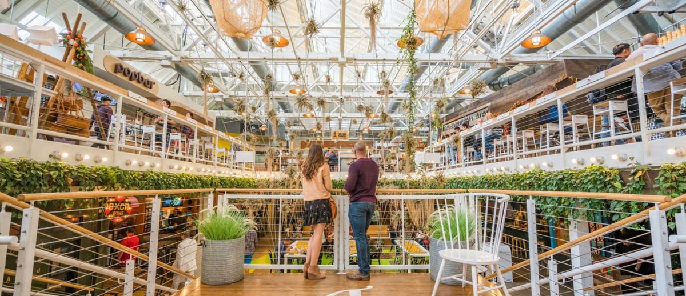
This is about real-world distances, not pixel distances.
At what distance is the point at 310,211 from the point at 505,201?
172 cm

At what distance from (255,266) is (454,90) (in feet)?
44.7

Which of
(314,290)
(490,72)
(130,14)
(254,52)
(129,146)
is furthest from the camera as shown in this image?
(490,72)

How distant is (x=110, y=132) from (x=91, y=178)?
6.72 feet

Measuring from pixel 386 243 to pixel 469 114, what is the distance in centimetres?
744

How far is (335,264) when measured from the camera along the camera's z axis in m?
3.33

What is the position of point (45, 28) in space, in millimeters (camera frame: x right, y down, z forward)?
(-4678, -1874, 4883)

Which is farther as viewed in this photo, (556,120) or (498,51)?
(498,51)

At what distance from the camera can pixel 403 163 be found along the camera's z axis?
1235cm

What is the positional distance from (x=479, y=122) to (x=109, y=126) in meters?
8.26

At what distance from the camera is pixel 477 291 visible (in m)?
2.19

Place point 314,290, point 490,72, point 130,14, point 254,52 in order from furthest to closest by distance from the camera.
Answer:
point 490,72
point 254,52
point 130,14
point 314,290

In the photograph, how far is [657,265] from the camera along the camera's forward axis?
1.55 m

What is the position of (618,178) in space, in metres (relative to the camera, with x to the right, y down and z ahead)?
(3.20, 0.36, 3.61)

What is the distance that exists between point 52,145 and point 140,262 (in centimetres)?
412

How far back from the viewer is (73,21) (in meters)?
9.36

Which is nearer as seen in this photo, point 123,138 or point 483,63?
point 123,138

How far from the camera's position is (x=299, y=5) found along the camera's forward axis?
347 inches

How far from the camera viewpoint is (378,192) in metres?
3.51

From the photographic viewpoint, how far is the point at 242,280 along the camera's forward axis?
307 cm

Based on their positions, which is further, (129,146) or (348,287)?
(129,146)

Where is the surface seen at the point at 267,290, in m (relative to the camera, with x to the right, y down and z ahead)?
(-0.68, 1.28, 2.80)

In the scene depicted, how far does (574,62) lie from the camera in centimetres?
876
